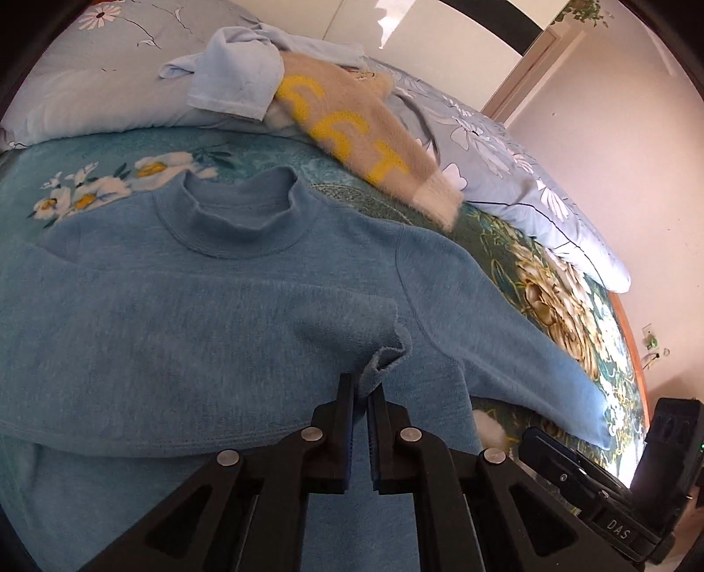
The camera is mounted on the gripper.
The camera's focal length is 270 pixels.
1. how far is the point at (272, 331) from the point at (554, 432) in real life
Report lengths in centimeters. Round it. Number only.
26
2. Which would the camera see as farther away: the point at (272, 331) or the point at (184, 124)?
point at (184, 124)
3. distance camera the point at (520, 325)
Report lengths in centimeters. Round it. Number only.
22
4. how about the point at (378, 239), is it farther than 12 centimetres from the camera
Yes
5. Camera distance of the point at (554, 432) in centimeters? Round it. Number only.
18
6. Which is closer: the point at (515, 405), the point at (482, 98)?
point at (515, 405)
